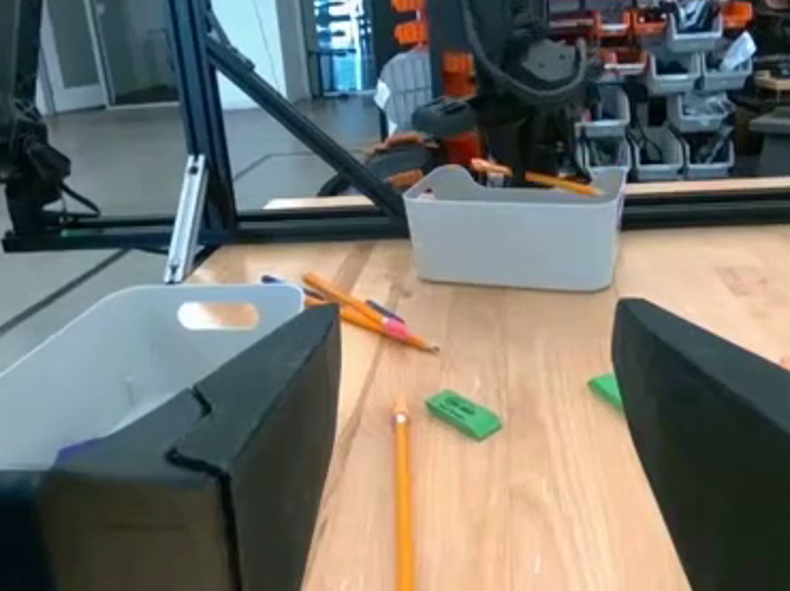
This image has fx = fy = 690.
How much further along its pointing direction must the tool tip go to reach the level of the green eraser at column 455, row 410? Answer: 26.1 cm
Which direction along the image's vertical axis must the gripper shift to point at the green eraser at column 455, row 410? Answer: Down
